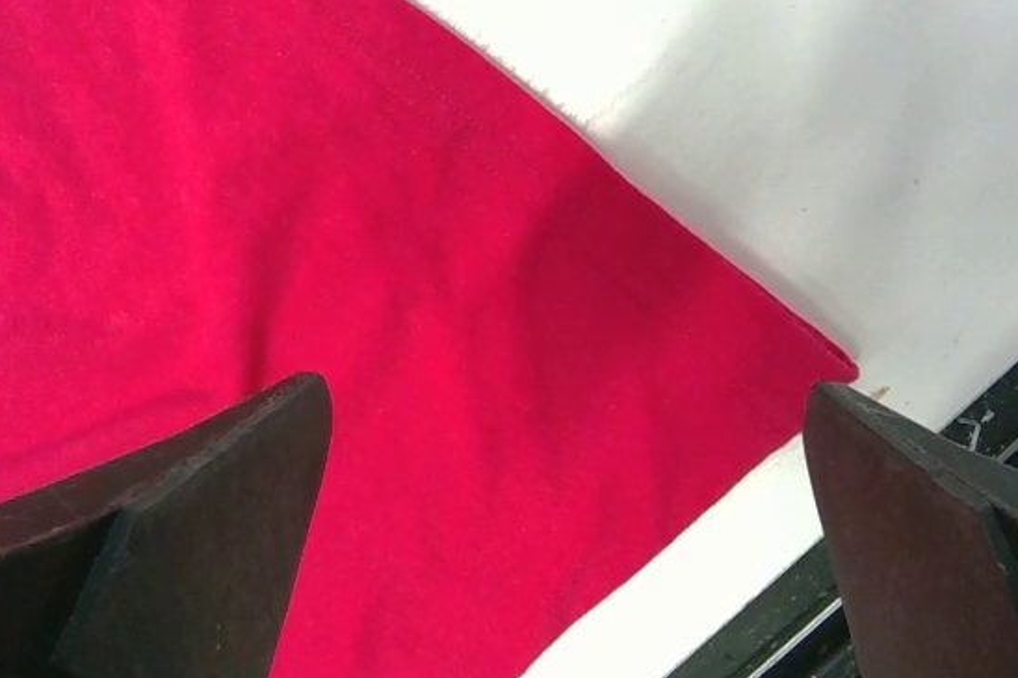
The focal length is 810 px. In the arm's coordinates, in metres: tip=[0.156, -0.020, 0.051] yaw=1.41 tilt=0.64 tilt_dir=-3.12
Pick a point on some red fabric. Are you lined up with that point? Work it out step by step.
Red fabric: pixel (179, 182)
Where the gripper would land, going straight down: (597, 312)
Offset right in the picture ~ -0.111 m
Offset up in the picture ~ 0.032 m
Picture right, in the arm's axes = (cos(yaw), sin(yaw)) = (cos(1.41), sin(1.41)) = (0.160, 0.987)
Picture up, in the arm's axes = (-sin(yaw), cos(yaw)) = (-0.987, 0.160)
Move = offset right * picture right + offset up * picture up = -0.111 * (0.160, 0.987) + 0.032 * (-0.987, 0.160) = (-0.049, -0.104) m
Target = tip + move = (0.156, -0.020) + (-0.049, -0.104) = (0.107, -0.124) m
Distance to move = sqrt((-0.049)**2 + (-0.104)**2) = 0.115 m
Lined up (within 0.02 m)? 0.115 >= 0.02, so no
